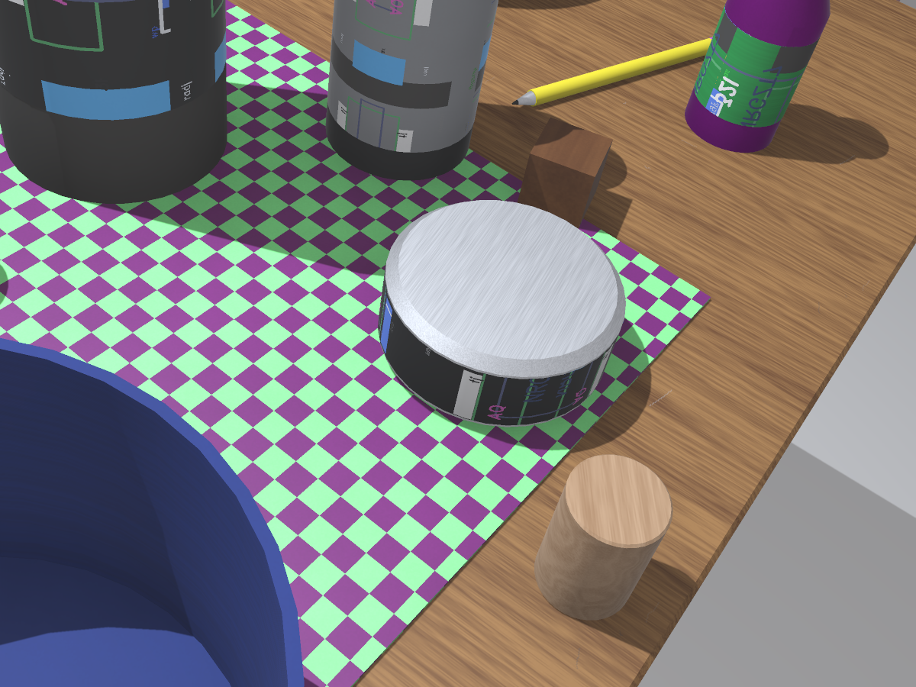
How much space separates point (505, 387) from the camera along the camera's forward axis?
342mm

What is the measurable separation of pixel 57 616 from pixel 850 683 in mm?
1172

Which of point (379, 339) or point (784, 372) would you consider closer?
point (379, 339)

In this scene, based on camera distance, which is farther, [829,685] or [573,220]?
[829,685]

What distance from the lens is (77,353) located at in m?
0.356

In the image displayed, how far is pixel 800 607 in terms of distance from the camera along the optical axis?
1.313m

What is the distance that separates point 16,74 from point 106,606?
7.57 inches

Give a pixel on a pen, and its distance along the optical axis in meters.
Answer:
[613,73], 0.509 meters

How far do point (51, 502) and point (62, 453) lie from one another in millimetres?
25

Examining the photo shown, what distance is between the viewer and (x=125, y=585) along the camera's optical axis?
0.299 metres

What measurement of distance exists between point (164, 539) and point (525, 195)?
0.744ft

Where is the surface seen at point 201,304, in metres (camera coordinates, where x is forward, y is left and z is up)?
(0.379, 0.093, 0.014)

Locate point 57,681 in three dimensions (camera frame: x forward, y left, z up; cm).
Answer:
(27.9, 10.6, -9.0)

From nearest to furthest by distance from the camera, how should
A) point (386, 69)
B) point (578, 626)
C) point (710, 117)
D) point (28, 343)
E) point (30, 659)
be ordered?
point (30, 659)
point (578, 626)
point (28, 343)
point (386, 69)
point (710, 117)

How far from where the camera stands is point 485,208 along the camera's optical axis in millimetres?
384

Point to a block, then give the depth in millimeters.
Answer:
(564,170), 421 millimeters

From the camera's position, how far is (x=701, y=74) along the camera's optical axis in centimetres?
48.7

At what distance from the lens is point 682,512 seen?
13.89 inches

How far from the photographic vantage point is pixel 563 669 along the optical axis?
0.309 metres
